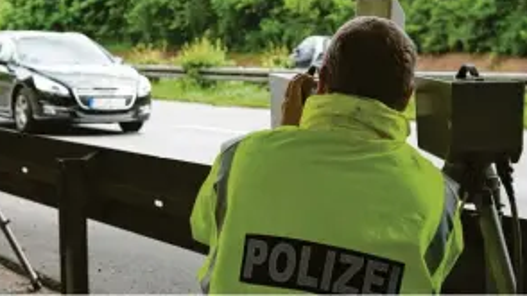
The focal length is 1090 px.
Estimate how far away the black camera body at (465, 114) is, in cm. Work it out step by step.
Endpoints: (415, 110), (524, 110)
Actual size ≈ 26.0 cm
Size in pixels = 524 - 415 = 109 px
Distance = focal length · actual size / size in pixels = 1090 · 26.0 / 109 = 260.0 cm
